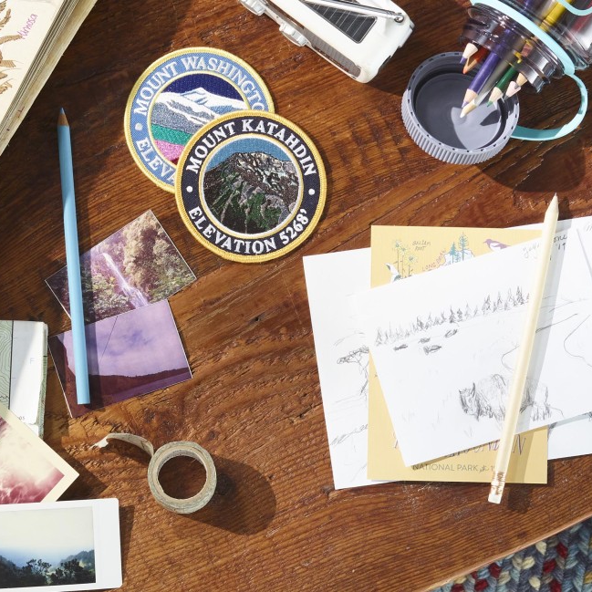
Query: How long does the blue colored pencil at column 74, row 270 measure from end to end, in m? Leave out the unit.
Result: 0.166
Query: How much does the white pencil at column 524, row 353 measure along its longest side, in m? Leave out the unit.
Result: 0.179
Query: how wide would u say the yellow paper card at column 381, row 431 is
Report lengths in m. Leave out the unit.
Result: 0.106
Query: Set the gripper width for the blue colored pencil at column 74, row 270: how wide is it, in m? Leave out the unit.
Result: 0.007
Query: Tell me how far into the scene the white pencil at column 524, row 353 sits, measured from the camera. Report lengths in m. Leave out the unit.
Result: 0.622
